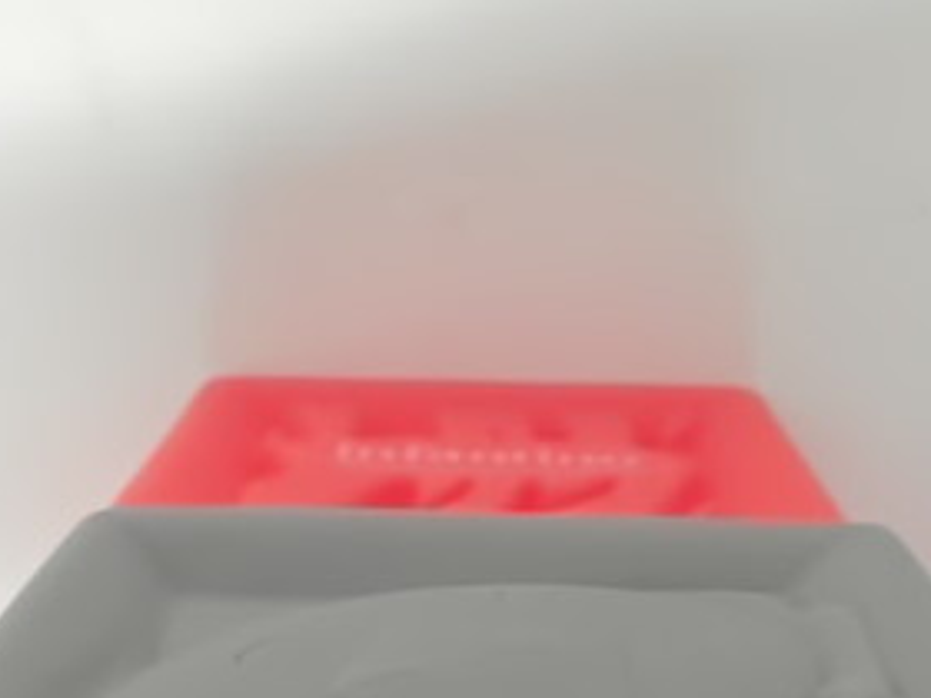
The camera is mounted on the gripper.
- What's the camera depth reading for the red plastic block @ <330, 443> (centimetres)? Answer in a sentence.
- The red plastic block @ <330, 443> appears at a camera distance of 14.5 centimetres.
